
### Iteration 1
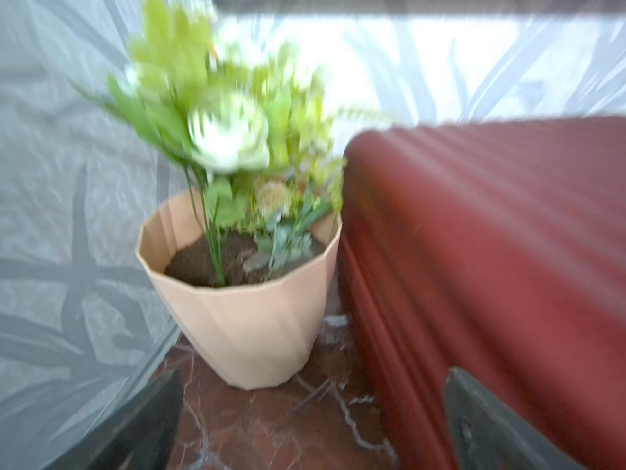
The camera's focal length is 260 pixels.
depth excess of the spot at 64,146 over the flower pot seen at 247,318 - 2.4 in.
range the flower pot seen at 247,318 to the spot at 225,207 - 3.5 in.

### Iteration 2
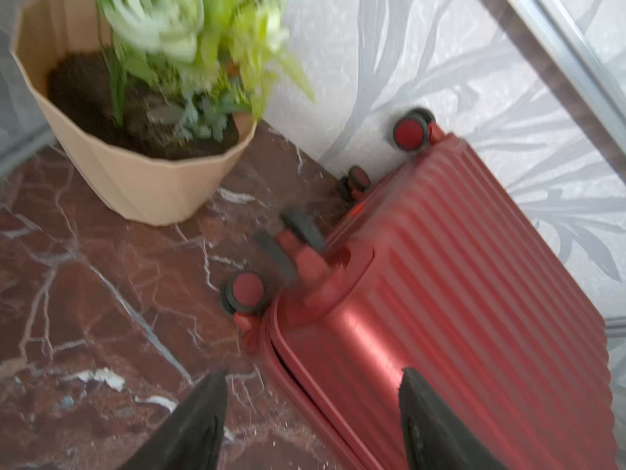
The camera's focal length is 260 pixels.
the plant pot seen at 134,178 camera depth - 9.3 in.
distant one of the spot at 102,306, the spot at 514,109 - The spot at 514,109.
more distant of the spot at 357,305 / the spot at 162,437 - The spot at 357,305.

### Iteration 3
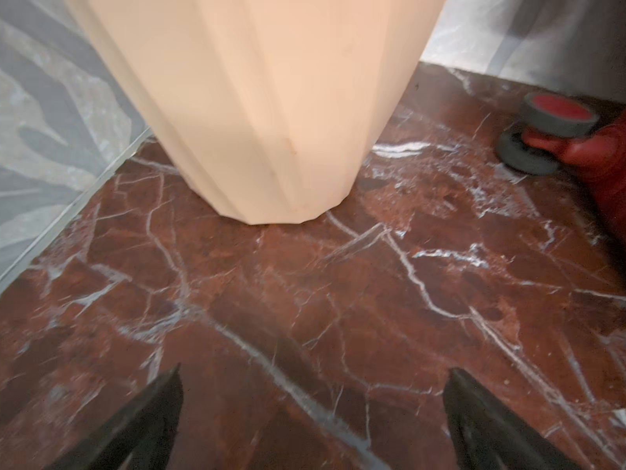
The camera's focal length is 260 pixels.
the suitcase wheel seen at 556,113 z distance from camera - 8.6 in.
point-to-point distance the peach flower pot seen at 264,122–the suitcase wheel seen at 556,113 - 10.0 in.
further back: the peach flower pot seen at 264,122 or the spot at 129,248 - The spot at 129,248.
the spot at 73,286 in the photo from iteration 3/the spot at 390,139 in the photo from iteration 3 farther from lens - The spot at 390,139 in the photo from iteration 3.
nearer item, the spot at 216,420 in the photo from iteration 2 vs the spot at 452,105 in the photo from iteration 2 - The spot at 216,420 in the photo from iteration 2.
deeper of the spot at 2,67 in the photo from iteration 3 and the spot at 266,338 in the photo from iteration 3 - The spot at 2,67 in the photo from iteration 3.
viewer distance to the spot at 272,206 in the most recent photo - 6.8 in.
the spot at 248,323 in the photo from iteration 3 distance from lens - 6.4 in.
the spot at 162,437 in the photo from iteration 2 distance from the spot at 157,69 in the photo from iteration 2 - 10.3 in.
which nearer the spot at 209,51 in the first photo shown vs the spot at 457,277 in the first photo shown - The spot at 457,277 in the first photo shown.
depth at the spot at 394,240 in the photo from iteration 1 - 8.0 in.
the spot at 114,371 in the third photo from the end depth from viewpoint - 13.9 in.
